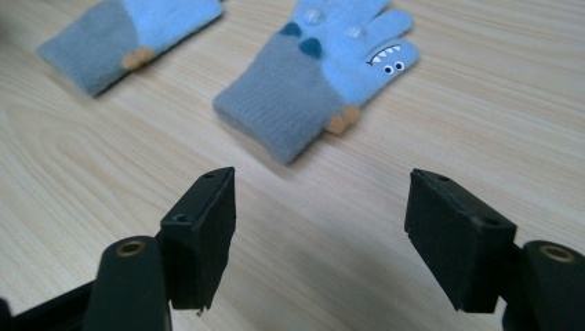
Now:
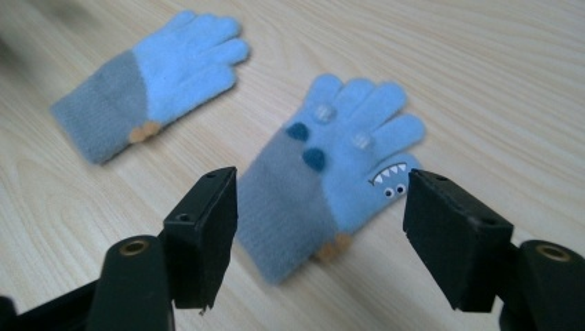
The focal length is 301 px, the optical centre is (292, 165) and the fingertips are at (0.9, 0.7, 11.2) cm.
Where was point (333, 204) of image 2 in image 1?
[335, 83]
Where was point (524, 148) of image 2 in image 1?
[510, 22]
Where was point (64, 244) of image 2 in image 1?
[64, 170]
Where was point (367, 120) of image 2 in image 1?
[356, 18]
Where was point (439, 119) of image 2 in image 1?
[424, 13]
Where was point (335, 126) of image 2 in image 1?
[326, 25]
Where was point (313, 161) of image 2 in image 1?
[310, 48]
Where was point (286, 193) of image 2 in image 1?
[287, 79]
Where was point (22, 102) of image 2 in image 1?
[7, 60]
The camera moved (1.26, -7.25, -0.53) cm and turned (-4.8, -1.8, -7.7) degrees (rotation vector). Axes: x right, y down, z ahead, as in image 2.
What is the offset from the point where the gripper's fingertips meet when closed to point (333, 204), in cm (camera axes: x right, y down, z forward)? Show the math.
Same point in image 1: (335, 83)
Lens distortion: small
Without the rotation = (335, 83) rotated by (4.8, 1.8, 7.7) degrees = (359, 62)
Parallax in y = 62 - 204 = -142 px
Pixels from centre = 62 - 165 = -103 px
Depth = (focal length * move down - pixels from centre * move ahead) / parallax = (301 * (-7.25) - (-103) * (-0.53)) / (-142) = (-2182.25 - 54.59) / (-142) = -2236.84 / (-142) = 15.8 cm
Right of the camera = (x - centre x) * depth / focal length = (333 - 292) * 15.8 / 301 = 2.2 cm
Down from the camera = (y - centre y) * depth / focal length = (204 - 165) * 15.8 / 301 = 2.0 cm
From the fingertips = (right, down, depth) - fingertips = (2.2, 2.0, 15.8) - (0.9, 0.7, 11.2) = (1.3, 1.3, 4.6) cm
Would the fingertips close on that exact spot? no
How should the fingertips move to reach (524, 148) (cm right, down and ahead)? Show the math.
Same point in image 1: (510, 22)
Lens distortion: small
Without the rotation = (510, 22) rotated by (4.8, 1.8, 7.7) degrees = (555, 20)
Parallax in y = 20 - 148 = -128 px
Pixels from centre = 20 - 165 = -145 px
Depth = (focal length * move down - pixels from centre * move ahead) / parallax = (301 * (-7.25) - (-145) * (-0.53)) / (-128) = (-2182.25 - 76.85) / (-128) = -2259.1 / (-128) = 17.6 cm
Right of the camera ≈ 13.8 cm
Down from the camera ≈ -1.0 cm
From the fingertips = (right, down, depth) - fingertips = (13.8, -1.0, 17.6) - (0.9, 0.7, 11.2) = (12.9, -1.7, 6.4) cm
Would the fingertips close on that exact spot? no
